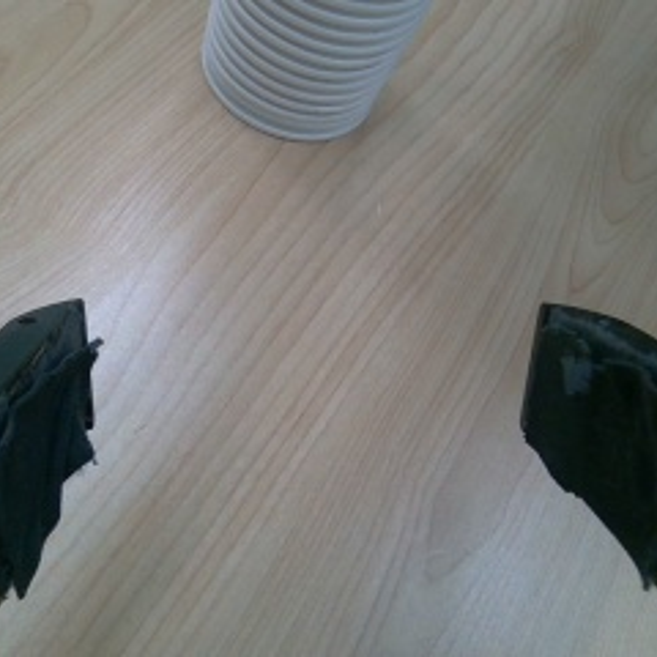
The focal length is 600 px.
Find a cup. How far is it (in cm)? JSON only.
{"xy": [299, 56], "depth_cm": 19.6}
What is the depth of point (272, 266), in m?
0.21
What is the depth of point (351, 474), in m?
0.18
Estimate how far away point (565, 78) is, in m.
0.28
